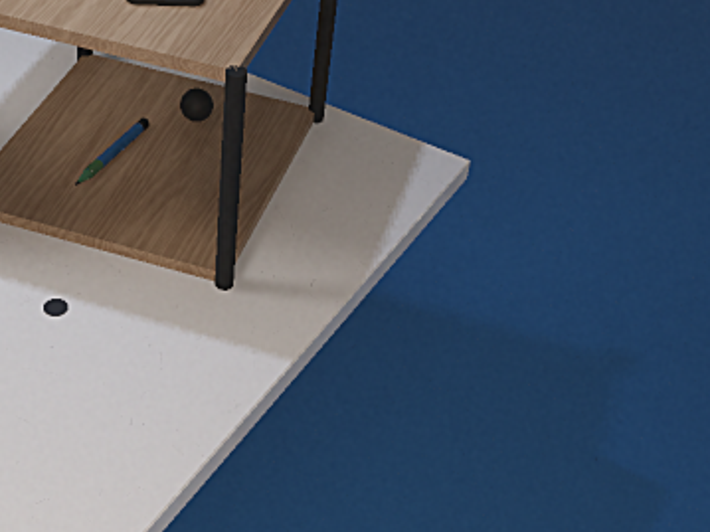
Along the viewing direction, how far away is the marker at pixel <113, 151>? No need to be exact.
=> 143 cm
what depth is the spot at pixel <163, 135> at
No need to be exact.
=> 148 cm
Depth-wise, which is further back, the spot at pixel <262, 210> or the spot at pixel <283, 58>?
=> the spot at pixel <283, 58>
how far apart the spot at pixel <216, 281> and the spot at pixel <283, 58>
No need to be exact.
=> 168 cm
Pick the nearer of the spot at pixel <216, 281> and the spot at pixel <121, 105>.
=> the spot at pixel <216, 281>
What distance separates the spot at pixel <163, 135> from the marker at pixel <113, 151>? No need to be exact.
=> 8 cm
